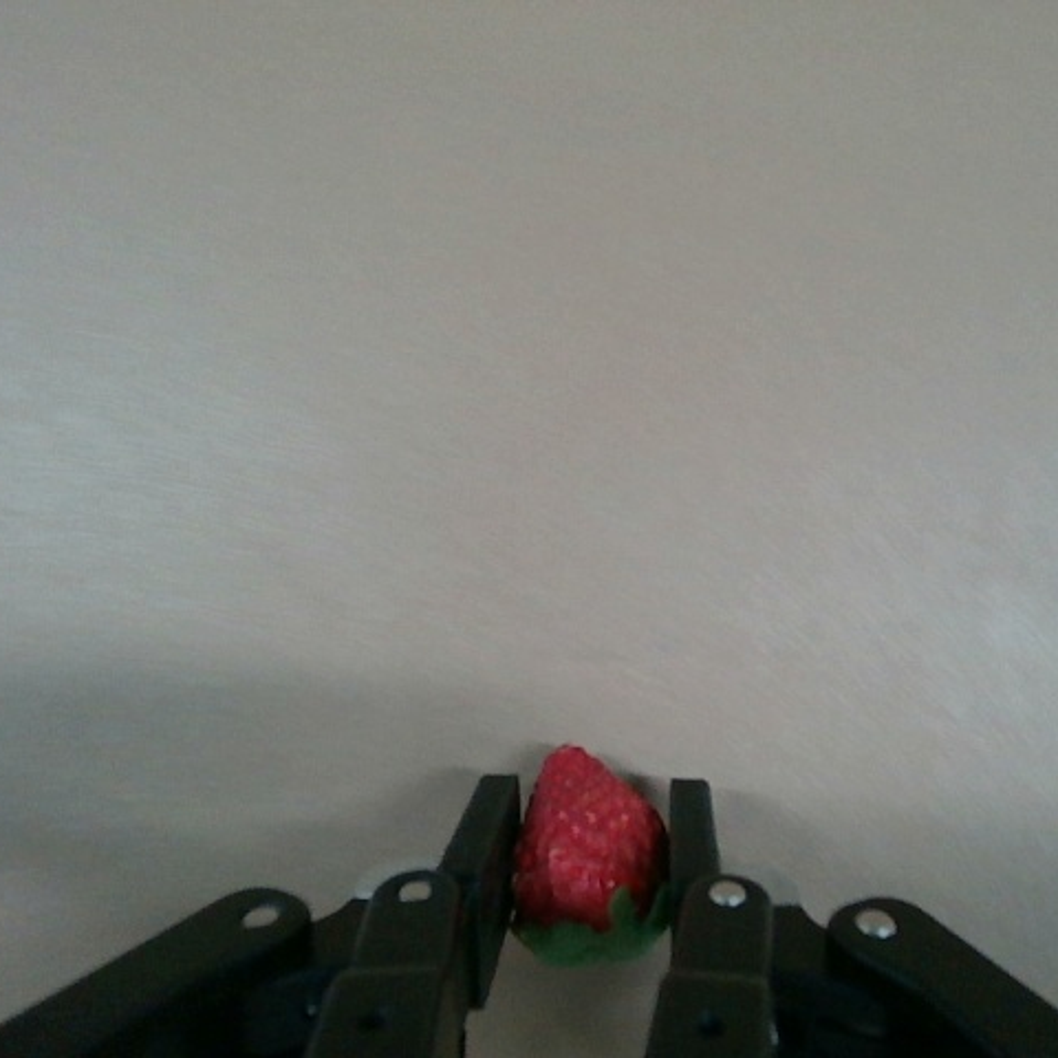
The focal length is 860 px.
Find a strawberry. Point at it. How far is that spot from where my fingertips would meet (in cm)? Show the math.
Where the fingertips would meet: at (592, 861), depth ≈ 16.4 cm
Strawberry: at (591, 847), depth ≈ 14.2 cm
Forward = object depth − fingertip depth = 14.2 − 16.4 = -2.2 cm
Right of the fingertips ≈ 0.1 cm
Down from the fingertips ≈ -1.1 cm
Distance = √(forward² + right² + down²) = √((-2.2)² + 0.1² + (-1.1)²) = 2.5 cm
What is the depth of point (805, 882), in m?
0.169
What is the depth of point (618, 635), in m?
0.175
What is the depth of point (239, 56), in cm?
19.0
